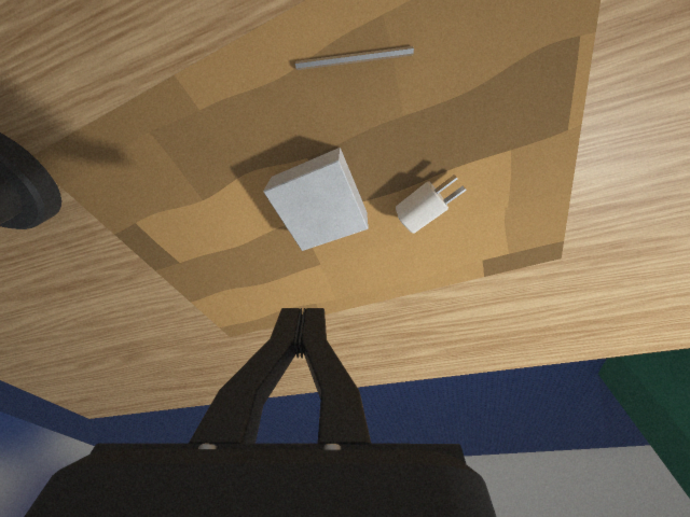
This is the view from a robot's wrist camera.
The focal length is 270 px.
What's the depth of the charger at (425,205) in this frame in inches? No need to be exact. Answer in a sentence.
Looking through the camera, the charger at (425,205) is about 8 inches away.

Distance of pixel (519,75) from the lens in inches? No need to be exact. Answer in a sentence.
Pixel (519,75) has a depth from the camera of 7 inches.

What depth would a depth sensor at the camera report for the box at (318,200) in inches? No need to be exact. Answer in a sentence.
The camera's distance to the box at (318,200) comes out to 8 inches.

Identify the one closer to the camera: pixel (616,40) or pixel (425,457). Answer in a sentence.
Weighing pixel (616,40) against pixel (425,457) for camera distance, the nearer is pixel (425,457).

